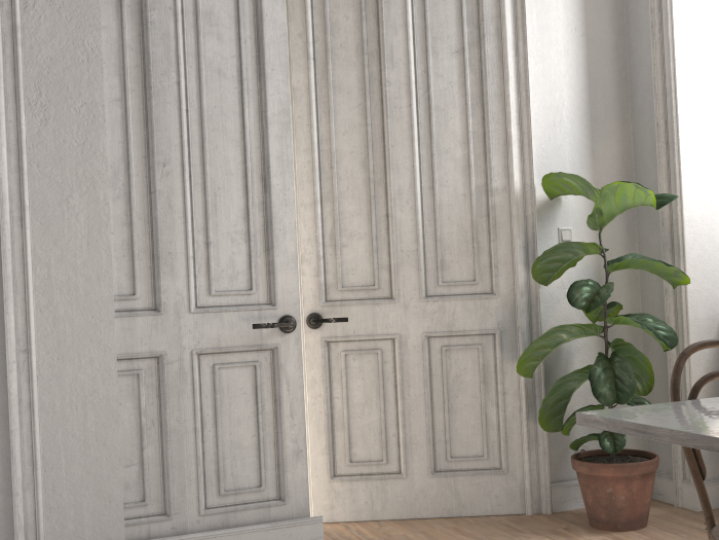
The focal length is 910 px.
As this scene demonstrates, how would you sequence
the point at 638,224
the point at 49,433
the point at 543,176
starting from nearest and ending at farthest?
the point at 49,433, the point at 543,176, the point at 638,224

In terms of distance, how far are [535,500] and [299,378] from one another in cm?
133

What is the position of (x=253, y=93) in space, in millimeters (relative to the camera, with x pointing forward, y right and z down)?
(4041, -464, -774)

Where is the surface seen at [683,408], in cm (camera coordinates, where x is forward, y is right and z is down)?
(212, 77, 33)

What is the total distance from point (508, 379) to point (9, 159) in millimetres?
2414

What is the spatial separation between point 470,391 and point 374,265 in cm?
77

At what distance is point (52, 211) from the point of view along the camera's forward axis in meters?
3.71

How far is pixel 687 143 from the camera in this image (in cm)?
431

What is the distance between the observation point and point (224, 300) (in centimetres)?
395

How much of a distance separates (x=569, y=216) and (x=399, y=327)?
1015mm

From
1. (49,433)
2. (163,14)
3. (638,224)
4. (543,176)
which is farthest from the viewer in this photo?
(638,224)

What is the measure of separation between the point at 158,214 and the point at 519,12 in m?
1.99

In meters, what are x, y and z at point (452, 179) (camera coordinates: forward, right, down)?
(4.45, 0.45, -0.44)

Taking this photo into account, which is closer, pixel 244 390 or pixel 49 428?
pixel 49 428

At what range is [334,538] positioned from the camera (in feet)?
13.5

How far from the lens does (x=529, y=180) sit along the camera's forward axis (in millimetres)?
4394

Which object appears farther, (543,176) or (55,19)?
(543,176)

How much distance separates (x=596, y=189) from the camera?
4.13 m

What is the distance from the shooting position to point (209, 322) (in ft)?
12.8

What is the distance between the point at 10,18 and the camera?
3.69 m

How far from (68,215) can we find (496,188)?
1966 mm

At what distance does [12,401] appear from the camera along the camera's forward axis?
3592 millimetres

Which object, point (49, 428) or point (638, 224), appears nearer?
point (49, 428)
